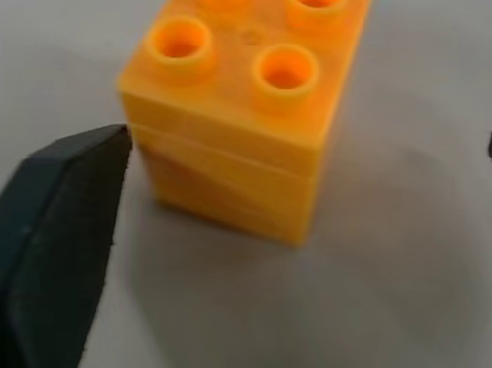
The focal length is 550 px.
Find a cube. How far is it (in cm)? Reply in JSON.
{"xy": [246, 96], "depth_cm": 8.5}
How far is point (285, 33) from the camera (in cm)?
9.3
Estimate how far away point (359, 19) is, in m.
0.094
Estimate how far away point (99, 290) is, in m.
0.082
